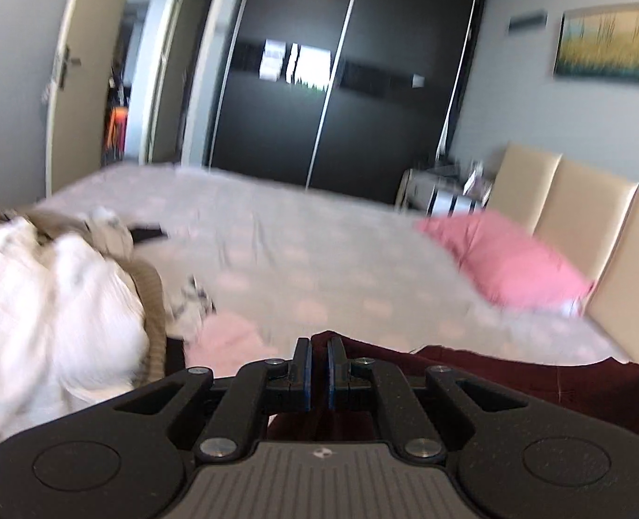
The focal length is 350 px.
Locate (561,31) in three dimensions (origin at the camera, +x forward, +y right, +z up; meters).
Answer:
(1.216, 1.286, 1.221)

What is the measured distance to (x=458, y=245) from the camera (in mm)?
1266

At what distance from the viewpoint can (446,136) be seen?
7.914ft

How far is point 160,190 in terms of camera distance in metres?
1.179

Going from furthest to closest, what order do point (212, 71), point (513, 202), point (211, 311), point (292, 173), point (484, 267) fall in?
point (292, 173) → point (212, 71) → point (513, 202) → point (484, 267) → point (211, 311)

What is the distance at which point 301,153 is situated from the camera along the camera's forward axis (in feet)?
7.905

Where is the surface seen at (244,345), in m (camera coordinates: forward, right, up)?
(0.519, -0.116, -0.133)

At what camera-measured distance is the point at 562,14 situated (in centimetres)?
117.8

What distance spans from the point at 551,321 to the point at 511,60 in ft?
5.722

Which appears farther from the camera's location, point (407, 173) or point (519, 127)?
point (407, 173)

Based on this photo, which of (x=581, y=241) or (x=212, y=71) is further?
(x=212, y=71)

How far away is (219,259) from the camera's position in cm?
82.2

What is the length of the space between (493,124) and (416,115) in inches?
24.12

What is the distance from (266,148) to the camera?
7.820 feet

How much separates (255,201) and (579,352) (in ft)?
4.006

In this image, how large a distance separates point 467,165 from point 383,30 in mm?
1138

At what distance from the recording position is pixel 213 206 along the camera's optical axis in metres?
1.139
